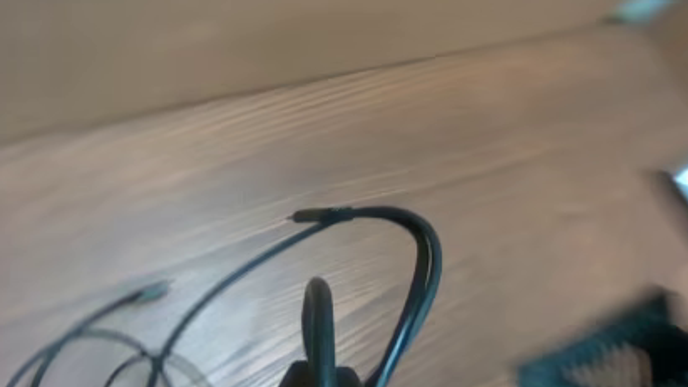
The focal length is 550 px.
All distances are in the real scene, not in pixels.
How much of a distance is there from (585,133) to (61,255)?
66.1 centimetres

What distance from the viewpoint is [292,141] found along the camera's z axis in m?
0.602

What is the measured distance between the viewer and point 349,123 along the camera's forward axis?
0.637m

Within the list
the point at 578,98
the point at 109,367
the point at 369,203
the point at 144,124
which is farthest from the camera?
the point at 578,98

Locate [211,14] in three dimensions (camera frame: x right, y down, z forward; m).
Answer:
(-0.115, -0.156, 0.472)

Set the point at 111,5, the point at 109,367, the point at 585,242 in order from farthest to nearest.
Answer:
1. the point at 585,242
2. the point at 109,367
3. the point at 111,5

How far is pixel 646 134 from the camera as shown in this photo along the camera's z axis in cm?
79.6

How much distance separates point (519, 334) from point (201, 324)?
33.3 centimetres

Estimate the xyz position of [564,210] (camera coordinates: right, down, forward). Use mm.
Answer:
(275, 21, 683)

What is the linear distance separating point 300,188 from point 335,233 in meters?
0.061

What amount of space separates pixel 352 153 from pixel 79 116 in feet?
0.935

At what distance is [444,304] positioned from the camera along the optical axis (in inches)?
22.50

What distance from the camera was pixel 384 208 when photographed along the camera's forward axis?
0.601 meters

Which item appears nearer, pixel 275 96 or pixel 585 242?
pixel 275 96

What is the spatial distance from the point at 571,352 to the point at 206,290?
1.128ft

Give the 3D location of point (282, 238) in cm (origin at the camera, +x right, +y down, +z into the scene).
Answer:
(-6.2, 4.6, 54.8)

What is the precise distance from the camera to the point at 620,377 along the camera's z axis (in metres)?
0.237

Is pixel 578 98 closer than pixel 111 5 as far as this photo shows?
No

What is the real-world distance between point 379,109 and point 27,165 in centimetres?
38.2

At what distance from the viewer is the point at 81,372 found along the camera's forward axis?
44.0 cm

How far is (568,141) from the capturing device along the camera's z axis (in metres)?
0.737

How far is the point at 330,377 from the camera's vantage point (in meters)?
0.084

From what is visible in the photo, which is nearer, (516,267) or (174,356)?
(174,356)
